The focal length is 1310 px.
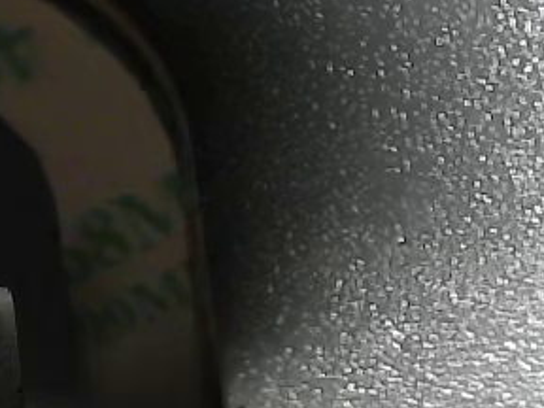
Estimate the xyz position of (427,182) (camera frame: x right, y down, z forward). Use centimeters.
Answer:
(1.6, -0.2, 13.1)

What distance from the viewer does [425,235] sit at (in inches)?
5.25

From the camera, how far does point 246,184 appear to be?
0.130 meters

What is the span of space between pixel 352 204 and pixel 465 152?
0.013 m

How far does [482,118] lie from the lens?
128 mm

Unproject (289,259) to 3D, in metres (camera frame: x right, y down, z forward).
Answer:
(0.002, 0.006, 0.134)

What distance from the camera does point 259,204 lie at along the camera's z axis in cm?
13.1

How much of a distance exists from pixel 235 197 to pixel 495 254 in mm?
28

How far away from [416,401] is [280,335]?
0.70 inches

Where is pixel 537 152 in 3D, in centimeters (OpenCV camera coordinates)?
(2.7, -0.5, 13.0)

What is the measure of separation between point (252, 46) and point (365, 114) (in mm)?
13

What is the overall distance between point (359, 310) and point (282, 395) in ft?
0.044

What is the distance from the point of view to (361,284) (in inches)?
5.35

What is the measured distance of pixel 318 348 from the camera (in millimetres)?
139

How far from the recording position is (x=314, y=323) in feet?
0.452

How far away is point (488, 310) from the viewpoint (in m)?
0.138

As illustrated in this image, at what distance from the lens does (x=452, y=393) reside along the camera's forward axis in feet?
0.467
